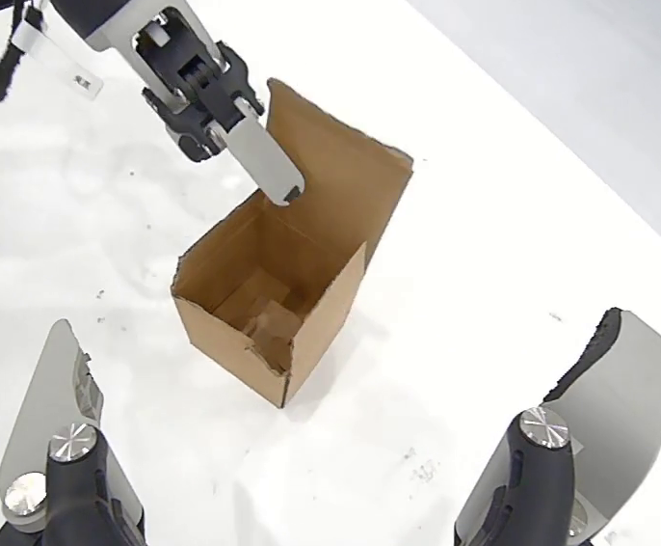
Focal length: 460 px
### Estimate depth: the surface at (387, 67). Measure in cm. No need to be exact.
48 centimeters

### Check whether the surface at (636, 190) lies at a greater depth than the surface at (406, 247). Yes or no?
yes

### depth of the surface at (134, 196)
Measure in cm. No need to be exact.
38 centimeters

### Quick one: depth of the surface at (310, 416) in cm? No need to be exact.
31 centimeters

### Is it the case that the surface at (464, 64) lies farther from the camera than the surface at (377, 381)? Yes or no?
yes

